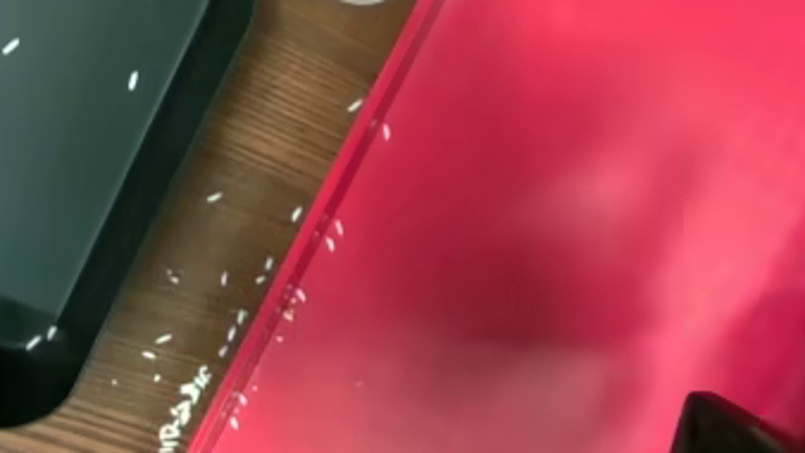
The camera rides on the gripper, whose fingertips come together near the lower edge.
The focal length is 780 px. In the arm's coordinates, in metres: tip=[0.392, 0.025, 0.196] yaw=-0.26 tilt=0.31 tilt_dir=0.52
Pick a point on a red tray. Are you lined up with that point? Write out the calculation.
Red tray: pixel (660, 206)
Going straight down, the gripper lands at: (181, 129)
Error right in the picture ~ 0.214 m
Error up in the picture ~ -0.045 m
Picture right, in the arm's axes = (cos(yaw), sin(yaw)) = (cos(-0.26), sin(-0.26)) = (0.966, -0.257)
Picture up, in the arm's axes = (-sin(yaw), cos(yaw)) = (0.257, 0.966)
Move = error right * picture right + error up * picture up = 0.214 * (0.966, -0.257) + (-0.045) * (0.257, 0.966) = (0.195, -0.098) m
New position = tip + move = (0.392, 0.025) + (0.195, -0.098) = (0.587, -0.073) m
Distance to move = sqrt(0.195**2 + (-0.098)**2) = 0.218 m
Lined up (within 0.02 m)? 0.218 >= 0.02, so no
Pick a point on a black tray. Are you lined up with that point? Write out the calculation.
Black tray: pixel (89, 158)
Going straight down, the gripper lands at: (181, 129)
Error right in the picture ~ -0.033 m
Error up in the picture ~ -0.013 m
Picture right, in the arm's axes = (cos(yaw), sin(yaw)) = (cos(-0.26), sin(-0.26)) = (0.966, -0.257)
Picture up, in the arm's axes = (-sin(yaw), cos(yaw)) = (0.257, 0.966)
Move = error right * picture right + error up * picture up = -0.033 * (0.966, -0.257) + (-0.013) * (0.257, 0.966) = (-0.035, -0.004) m
New position = tip + move = (0.392, 0.025) + (-0.035, -0.004) = (0.357, 0.021) m
Distance to move = sqrt((-0.035)**2 + (-0.004)**2) = 0.035 m
Lined up (within 0.02 m)? 0.035 >= 0.02, so no
